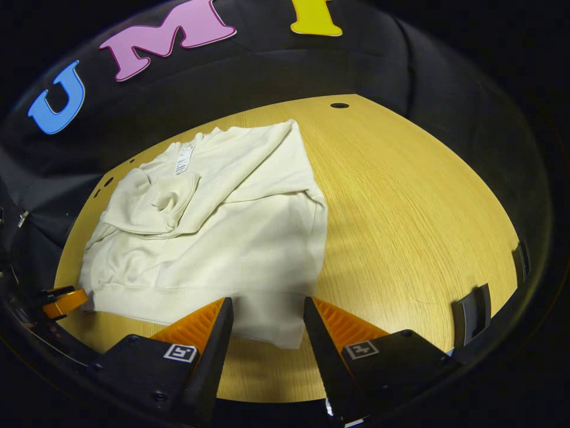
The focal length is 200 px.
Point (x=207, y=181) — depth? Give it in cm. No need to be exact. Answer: The depth is 29 cm.
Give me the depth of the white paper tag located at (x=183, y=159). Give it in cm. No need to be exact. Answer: 40 cm or so.
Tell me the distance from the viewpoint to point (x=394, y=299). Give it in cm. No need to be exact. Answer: 15 cm or so.
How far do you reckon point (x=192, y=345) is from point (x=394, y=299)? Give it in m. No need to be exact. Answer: Best guess: 0.18 m.
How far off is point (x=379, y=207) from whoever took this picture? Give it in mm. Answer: Somewhere near 219 mm.
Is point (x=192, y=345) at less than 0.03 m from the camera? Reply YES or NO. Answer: NO
